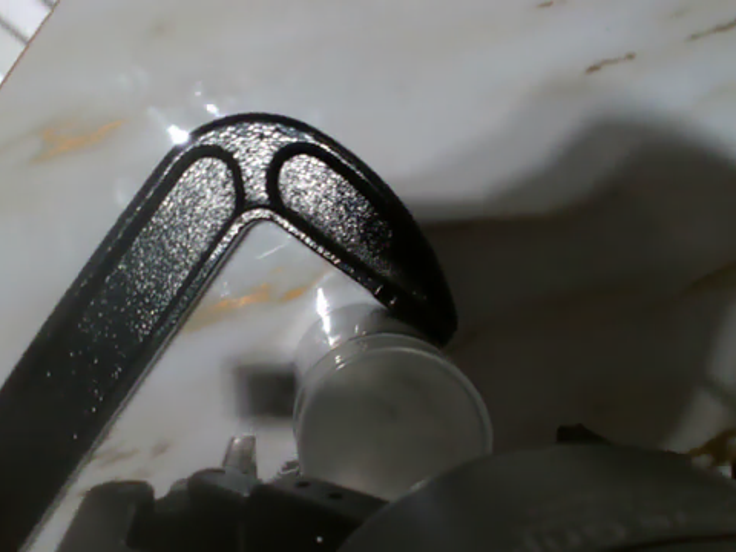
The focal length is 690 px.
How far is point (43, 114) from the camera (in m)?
0.30
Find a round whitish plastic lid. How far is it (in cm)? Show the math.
Pixel: (391, 416)
Opposite edges: (299, 454), (462, 376)
Size in pixels = √((462 - 299)² + (454 - 376)²) = 181 px
True size ≈ 6.1 cm
Distance from the camera = focal length × true size / size in pixels = 690 × 6.1 / 181 = 23.3 cm
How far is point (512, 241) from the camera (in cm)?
30.1
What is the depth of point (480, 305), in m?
0.30
